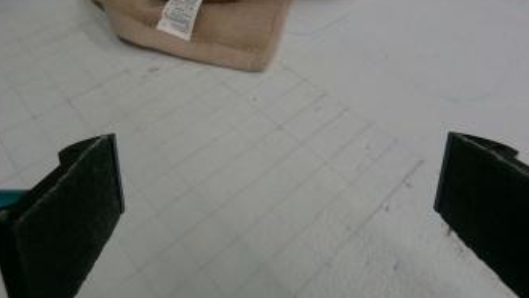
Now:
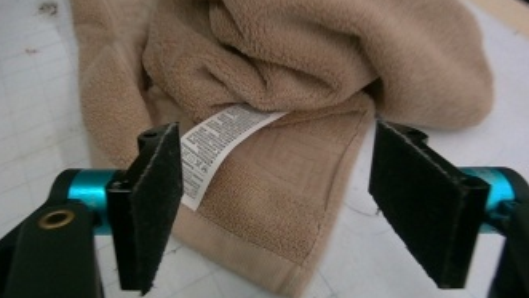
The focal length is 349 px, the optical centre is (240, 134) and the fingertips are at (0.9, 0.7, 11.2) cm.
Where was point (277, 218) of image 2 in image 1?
[243, 33]
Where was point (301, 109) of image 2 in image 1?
out of view
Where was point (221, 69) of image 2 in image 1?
out of view
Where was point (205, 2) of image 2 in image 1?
out of view
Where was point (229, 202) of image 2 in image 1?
[210, 29]
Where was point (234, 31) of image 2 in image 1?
out of view
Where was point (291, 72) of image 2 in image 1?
out of view
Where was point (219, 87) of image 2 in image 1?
out of view
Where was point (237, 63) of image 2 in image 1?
out of view
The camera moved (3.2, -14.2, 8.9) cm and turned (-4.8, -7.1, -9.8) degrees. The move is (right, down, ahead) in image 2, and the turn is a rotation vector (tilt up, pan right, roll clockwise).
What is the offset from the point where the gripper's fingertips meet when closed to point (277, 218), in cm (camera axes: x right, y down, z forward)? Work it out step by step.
Same point in image 1: (243, 33)
Lens distortion: small
Without the rotation = (243, 33) rotated by (4.8, 7.1, 9.8) degrees = (308, 5)
Disparity in y = 5 − 218 = -213 px
Pixels from centre = 5 − 134 = -129 px
Depth = (focal length × move down − pixels from centre × move ahead) ÷ disparity = (349 × (-14.2) − (-129) × 8.9) ÷ (-213) = (-4955.8 − (-1148.1)) ÷ (-213) = -3807.7 ÷ (-213) = 17.9 cm
Right of the camera = (x − centre x) × depth ÷ focal length = (277 − 240) × 17.9 ÷ 349 = 1.9 cm
Down from the camera = (y − centre y) × depth ÷ focal length = (218 − 134) × 17.9 ÷ 349 = 4.3 cm
Offset = (right, down, depth) − fingertips = (1.9, 4.3, 17.9) − (0.9, 0.7, 11.2) = (1.0, 3.6, 6.7) cm
If I closed now, would that point be between the fingertips? no
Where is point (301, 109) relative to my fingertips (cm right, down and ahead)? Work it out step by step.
Same point in image 1: out of view, so can't triangulate
Depth by eye ≈ 21.1 cm
Right of the camera = (x − centre x) × depth ÷ focal length = (301 − 240) × 21.1 ÷ 349 = 3.7 cm
Down from the camera = (y − centre y) × depth ÷ focal length = (109 − 134) × 21.1 ÷ 349 = -1.5 cm
Offset = (right, down, depth) − fingertips = (3.7, -1.5, 21.1) − (0.9, 0.7, 11.2) = (2.8, -2.2, 9.9) cm
If I closed now, would that point be between the fingertips? no
